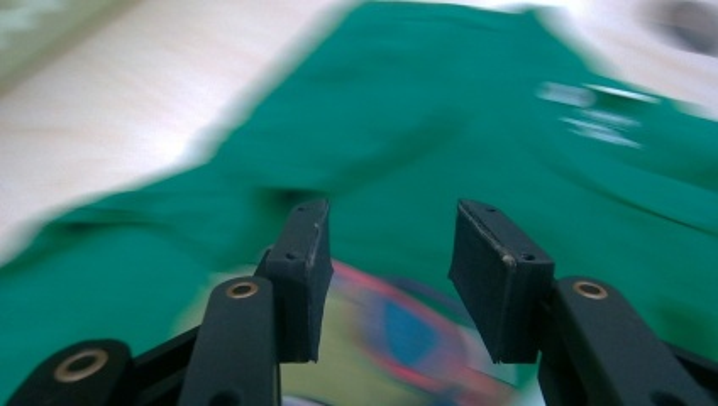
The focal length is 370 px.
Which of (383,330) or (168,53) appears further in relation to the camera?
(168,53)

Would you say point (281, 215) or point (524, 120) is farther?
point (524, 120)

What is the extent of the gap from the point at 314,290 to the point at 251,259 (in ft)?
0.240

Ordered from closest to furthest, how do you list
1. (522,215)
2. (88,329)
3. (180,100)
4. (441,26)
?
(88,329) → (522,215) → (180,100) → (441,26)

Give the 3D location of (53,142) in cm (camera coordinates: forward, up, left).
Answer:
(16.1, 2.7, 13.5)

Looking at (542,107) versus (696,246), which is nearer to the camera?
(696,246)

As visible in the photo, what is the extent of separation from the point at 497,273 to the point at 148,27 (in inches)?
8.34

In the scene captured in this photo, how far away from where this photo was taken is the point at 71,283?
0.440ft

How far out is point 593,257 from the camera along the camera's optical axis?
0.470 feet

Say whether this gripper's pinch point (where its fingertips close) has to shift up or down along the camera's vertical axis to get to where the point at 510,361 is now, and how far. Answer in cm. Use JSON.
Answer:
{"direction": "down", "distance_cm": 2.6}

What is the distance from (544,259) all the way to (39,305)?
163 millimetres

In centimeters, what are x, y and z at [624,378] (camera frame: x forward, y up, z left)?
(4.7, -2.3, -3.4)

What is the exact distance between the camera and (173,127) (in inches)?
6.58

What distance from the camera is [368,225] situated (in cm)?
14.8

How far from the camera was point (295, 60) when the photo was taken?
0.188m

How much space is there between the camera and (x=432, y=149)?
0.543ft

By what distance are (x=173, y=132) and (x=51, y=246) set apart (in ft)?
0.212

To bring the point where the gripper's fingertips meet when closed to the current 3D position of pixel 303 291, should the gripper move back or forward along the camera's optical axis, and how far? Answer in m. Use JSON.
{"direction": "back", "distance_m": 0.043}

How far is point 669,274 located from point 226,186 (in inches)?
7.06

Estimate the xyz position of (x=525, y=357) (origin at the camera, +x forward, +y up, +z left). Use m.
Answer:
(0.076, -0.032, -0.035)

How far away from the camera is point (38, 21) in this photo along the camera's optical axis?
0.167 metres

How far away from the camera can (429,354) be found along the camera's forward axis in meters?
0.129

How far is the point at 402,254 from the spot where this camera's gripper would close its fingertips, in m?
0.034

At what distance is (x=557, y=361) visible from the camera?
0.065m

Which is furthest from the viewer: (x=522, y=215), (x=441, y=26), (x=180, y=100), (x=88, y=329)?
(x=441, y=26)

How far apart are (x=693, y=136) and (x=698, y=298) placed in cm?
8.4

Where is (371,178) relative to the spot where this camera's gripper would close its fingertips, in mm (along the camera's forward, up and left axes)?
(45, 17, 3)
